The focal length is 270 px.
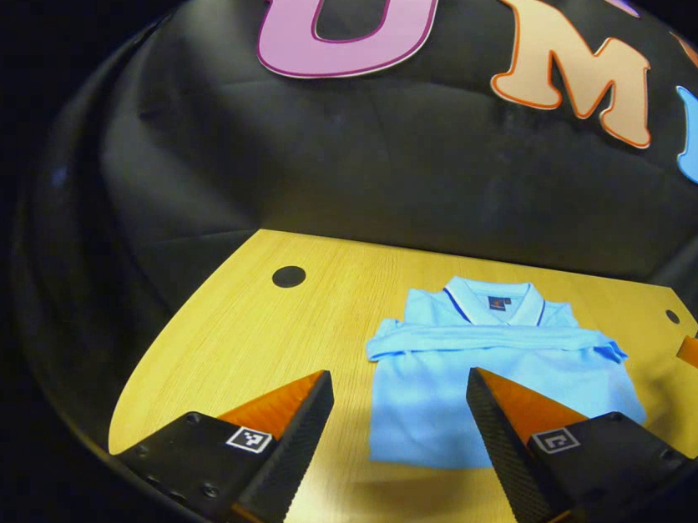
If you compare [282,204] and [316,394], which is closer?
[316,394]

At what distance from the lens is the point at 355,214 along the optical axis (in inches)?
17.47

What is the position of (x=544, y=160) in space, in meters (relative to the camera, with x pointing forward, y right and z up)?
(0.286, 0.275, 0.175)

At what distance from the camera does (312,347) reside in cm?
28.2

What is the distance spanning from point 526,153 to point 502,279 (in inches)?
9.07

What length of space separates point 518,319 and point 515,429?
0.905ft

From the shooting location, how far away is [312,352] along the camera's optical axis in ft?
0.905

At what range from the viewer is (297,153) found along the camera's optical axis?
40.1 cm

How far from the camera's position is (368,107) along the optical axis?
1.069 feet

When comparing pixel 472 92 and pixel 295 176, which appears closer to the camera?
pixel 472 92

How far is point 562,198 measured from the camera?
12.12 inches

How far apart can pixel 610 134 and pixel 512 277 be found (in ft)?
1.085

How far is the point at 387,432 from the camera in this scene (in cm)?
19.1

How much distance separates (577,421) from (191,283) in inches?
29.02

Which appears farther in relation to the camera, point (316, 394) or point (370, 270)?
point (370, 270)

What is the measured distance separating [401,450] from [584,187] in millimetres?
473

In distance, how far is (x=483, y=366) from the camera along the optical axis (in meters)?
0.241

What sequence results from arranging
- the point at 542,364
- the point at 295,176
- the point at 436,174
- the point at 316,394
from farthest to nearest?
1. the point at 295,176
2. the point at 436,174
3. the point at 542,364
4. the point at 316,394

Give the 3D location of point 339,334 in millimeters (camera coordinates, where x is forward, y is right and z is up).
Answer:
(298, -13, -94)

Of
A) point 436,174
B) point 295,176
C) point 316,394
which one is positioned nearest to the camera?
point 316,394

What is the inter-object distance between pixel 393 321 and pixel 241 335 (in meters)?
0.186

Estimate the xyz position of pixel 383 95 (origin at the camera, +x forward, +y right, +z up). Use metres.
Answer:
(0.308, 0.034, 0.267)

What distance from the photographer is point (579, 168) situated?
26.7 centimetres
